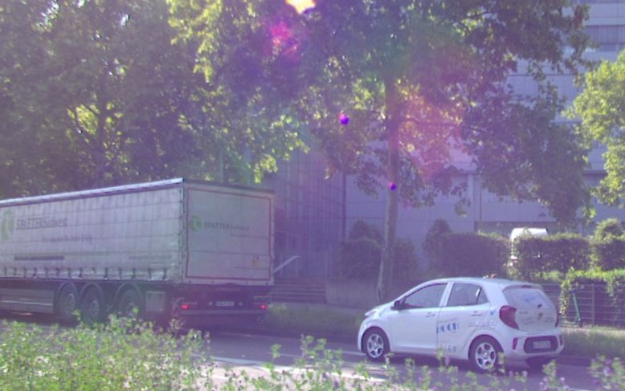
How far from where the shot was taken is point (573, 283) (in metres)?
25.7

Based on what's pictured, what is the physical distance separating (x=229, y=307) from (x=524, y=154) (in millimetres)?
7646

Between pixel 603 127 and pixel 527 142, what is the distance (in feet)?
63.9

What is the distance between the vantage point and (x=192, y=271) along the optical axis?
18282 millimetres

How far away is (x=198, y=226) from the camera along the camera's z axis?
18.6m

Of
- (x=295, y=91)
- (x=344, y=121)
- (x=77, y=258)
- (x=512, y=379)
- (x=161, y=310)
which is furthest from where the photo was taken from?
(x=344, y=121)

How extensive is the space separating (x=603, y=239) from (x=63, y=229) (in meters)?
18.7

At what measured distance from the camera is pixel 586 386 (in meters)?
10.6

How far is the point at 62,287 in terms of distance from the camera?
22248mm

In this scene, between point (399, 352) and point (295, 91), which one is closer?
point (399, 352)

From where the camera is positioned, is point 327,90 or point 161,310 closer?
point 161,310

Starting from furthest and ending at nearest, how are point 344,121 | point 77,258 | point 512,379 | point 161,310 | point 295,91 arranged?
point 344,121
point 77,258
point 161,310
point 295,91
point 512,379

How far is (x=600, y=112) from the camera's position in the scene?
36.6 metres

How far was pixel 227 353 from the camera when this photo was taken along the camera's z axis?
15.3m

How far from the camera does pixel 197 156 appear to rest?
28.0m

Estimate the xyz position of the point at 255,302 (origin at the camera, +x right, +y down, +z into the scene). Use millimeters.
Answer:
(-1326, 2526, 19752)

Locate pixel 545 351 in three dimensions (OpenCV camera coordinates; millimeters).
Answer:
(3618, 2340, 11944)

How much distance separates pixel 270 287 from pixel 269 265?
0.53m

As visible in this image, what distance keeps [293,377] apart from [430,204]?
26.9 ft

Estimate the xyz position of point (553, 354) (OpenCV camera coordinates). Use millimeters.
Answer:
(3788, 2428, 12136)

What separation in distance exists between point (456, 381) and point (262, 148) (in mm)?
21790

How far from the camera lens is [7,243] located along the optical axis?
24957mm
